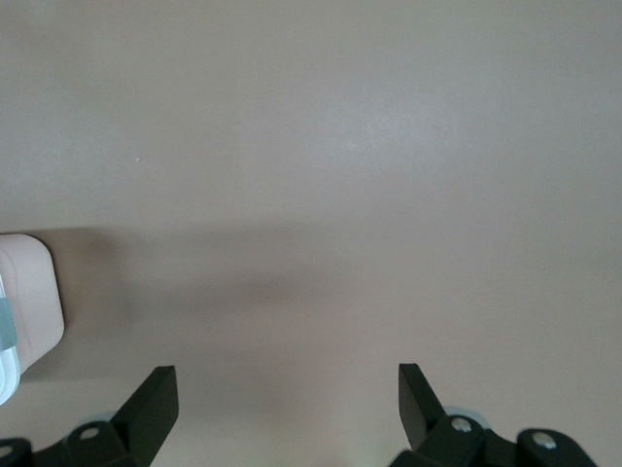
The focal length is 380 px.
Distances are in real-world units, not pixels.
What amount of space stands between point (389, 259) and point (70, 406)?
0.602m

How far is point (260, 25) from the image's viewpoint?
0.537m

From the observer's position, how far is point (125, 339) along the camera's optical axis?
623mm

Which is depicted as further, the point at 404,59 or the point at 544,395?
the point at 544,395

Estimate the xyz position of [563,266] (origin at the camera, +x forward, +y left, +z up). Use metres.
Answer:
(0.584, -0.391, -0.049)

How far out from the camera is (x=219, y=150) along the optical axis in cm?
56.8

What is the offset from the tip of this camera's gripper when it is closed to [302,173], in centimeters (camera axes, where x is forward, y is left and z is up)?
(40.7, 0.5, 15.3)

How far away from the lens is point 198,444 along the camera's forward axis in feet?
2.140

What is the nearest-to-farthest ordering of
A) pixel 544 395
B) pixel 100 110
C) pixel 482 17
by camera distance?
pixel 482 17, pixel 100 110, pixel 544 395

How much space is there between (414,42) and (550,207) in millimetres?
321

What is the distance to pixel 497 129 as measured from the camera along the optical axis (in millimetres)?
553

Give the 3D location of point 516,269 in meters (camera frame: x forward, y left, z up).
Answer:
(0.587, -0.319, -0.053)

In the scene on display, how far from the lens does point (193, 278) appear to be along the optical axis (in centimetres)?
60.2

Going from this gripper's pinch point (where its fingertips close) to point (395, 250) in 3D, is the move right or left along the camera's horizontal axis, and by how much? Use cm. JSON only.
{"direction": "right", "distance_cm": 13.8}

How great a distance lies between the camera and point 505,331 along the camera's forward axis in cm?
60.4

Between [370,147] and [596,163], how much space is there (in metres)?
0.339

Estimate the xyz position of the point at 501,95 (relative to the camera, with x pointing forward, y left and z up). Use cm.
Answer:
(54.5, -27.5, 20.3)

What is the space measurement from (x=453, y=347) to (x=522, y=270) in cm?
16.4

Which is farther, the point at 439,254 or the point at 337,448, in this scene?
the point at 337,448

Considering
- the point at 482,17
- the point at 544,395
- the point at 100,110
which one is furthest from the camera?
the point at 544,395

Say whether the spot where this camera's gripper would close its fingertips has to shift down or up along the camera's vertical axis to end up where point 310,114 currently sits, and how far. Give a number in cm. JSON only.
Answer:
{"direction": "up", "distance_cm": 23.8}

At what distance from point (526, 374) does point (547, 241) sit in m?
0.223

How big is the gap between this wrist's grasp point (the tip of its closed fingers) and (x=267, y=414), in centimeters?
54.0

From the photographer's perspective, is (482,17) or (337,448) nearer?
(482,17)

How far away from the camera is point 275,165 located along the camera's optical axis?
56.9 cm

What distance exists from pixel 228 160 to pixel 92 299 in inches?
12.74

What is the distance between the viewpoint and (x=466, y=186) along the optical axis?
0.568m
